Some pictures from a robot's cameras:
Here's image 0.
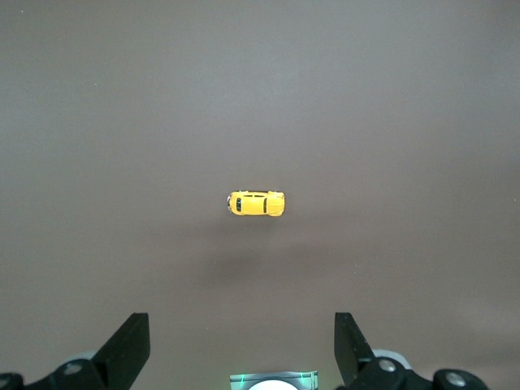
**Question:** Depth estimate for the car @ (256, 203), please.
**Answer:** That's 59.3 centimetres.

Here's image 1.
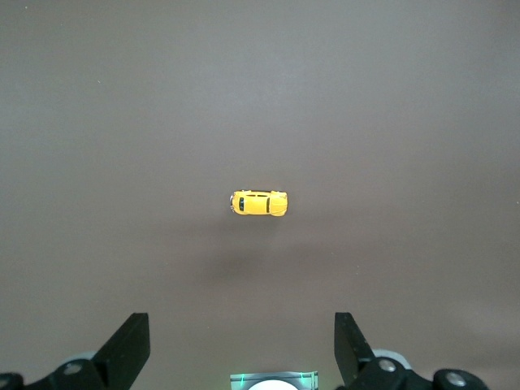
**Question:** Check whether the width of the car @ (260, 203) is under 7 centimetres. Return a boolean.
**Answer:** true

